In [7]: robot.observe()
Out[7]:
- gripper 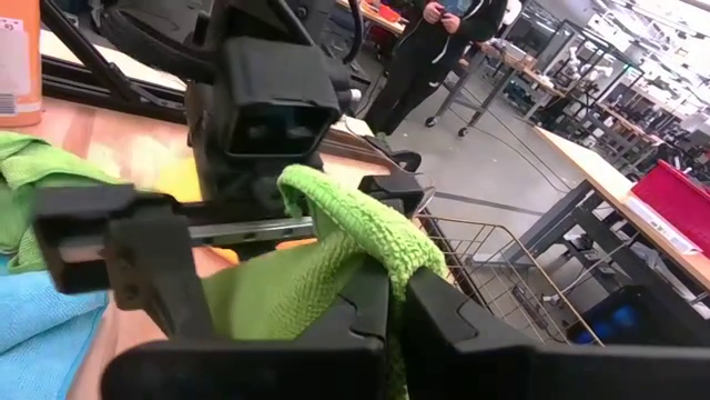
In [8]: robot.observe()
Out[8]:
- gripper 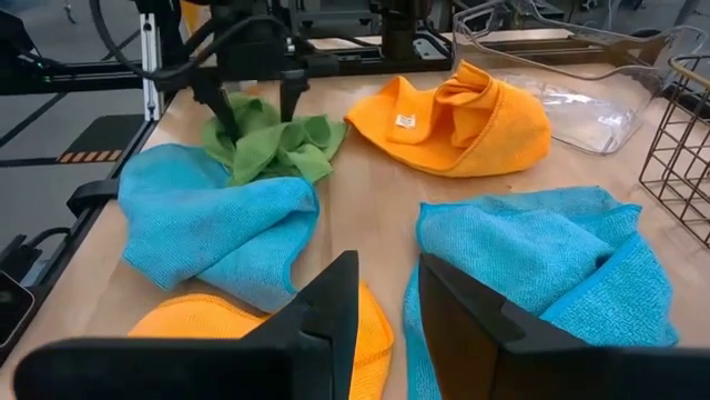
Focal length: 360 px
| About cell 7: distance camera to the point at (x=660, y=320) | 7 feet |
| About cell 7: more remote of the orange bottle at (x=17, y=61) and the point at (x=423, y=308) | The orange bottle at (x=17, y=61) |
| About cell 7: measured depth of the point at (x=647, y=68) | 14 feet |
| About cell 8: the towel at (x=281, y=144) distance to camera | 1 foot |
